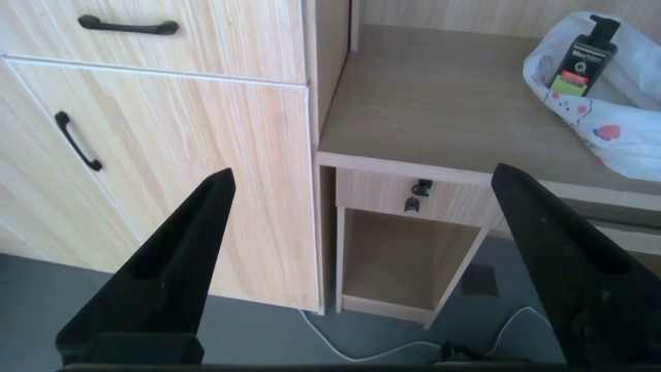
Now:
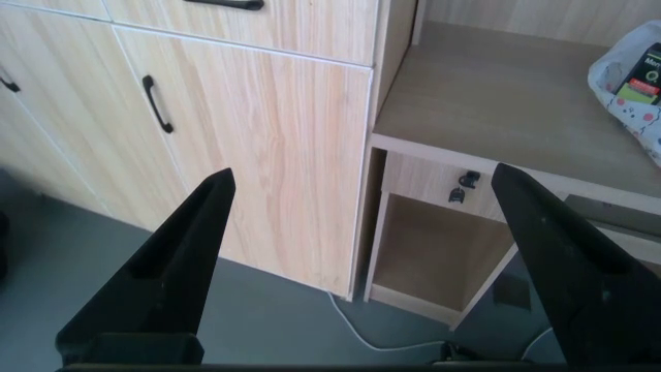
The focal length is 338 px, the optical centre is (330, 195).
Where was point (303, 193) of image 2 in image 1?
[255, 217]
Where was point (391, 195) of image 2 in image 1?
[347, 210]
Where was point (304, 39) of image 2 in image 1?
[228, 61]
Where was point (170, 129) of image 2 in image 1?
[99, 166]
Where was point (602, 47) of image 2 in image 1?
[533, 38]
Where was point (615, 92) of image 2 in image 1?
[549, 85]
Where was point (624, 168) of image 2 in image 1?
[566, 161]
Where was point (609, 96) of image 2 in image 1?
[545, 90]
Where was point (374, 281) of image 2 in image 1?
[344, 293]
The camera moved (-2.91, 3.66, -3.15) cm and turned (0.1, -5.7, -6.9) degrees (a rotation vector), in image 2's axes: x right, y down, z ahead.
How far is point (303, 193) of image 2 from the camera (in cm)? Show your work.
Match in image 1: (255, 217)
Lens distortion: small
Without the rotation = (255, 217) rotated by (-0.1, 5.7, 6.9) degrees = (287, 210)
Shift in y = 210 − 193 = 17 px
Pixels from centre = 210 − 195 = 15 px
Depth = (focal length × move down − pixels from centre × move ahead) / shift = (338 × 3.66 − 15 × (-3.15)) / 17 = (1237.08 − (-47.25)) / 17 = 1284.33 / 17 = 75.5 cm
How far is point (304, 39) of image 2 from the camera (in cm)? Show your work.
Match in image 1: (228, 61)
Lens distortion: small
Without the rotation = (228, 61) rotated by (-0.1, 5.7, 6.9) degrees = (280, 56)
Shift in x = 280 − 304 = -24 px
Pixels from centre = 280 − 330 = -50 px
Depth = (focal length × move right − pixels from centre × move ahead) / shift = (338 × (-2.91) − (-50) × (-3.15)) / (-24) = (-983.58 − 157.5) / (-24) = -1141.08 / (-24) = 47.5 cm
